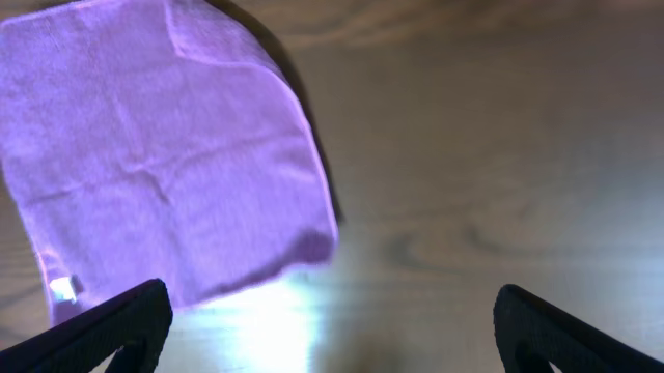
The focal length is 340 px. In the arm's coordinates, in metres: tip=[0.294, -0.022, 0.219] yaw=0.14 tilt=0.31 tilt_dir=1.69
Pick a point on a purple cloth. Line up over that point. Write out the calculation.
Purple cloth: at (164, 176)
Spot straight below the gripper: (328, 193)
Gap right in the picture ≈ -0.157 m
Gap up in the picture ≈ 0.016 m
Picture right, in the arm's axes = (cos(yaw), sin(yaw)) = (cos(0.14), sin(0.14)) = (0.990, 0.140)
Picture up, in the arm's axes = (-sin(yaw), cos(yaw)) = (-0.140, 0.990)
Move = gap right · picture right + gap up · picture up = -0.157 · (0.990, 0.140) + 0.016 · (-0.140, 0.990) = (-0.158, -0.006) m
New position = tip + move = (0.294, -0.022) + (-0.158, -0.006) = (0.136, -0.028) m
Length of the move = √((-0.158)² + (-0.006)²) = 0.158 m
Lined up before moving (within 0.02 m)? 0.158 ≥ 0.02, so no
